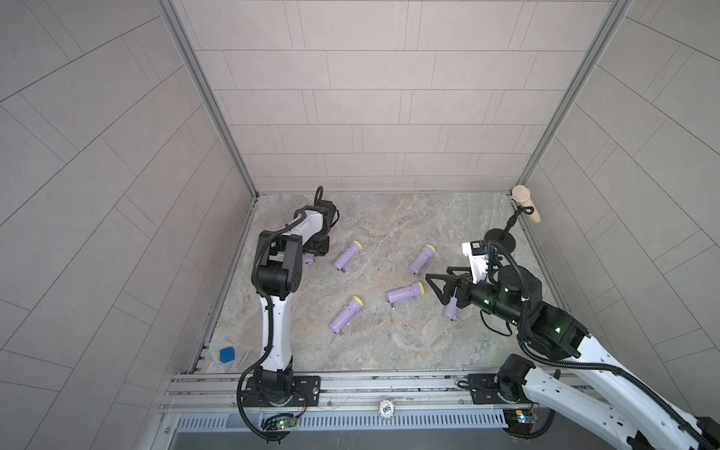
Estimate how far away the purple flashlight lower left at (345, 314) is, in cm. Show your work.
Actual size ≈ 12.4 cm
Opposite edges: (330, 329), (360, 299)
Apparent size = √((360 - 330)² + (329 - 299)²) = 42 px
Focal length ≈ 280 px
Distance from the camera = focal length · actual size / apparent size = 280 · 12.4 / 42 = 82.7 cm
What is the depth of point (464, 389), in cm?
74.3
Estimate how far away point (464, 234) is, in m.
1.071
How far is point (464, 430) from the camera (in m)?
0.690
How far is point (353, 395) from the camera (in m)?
0.731
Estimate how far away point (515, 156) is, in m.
1.098
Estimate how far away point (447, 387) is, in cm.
75.0
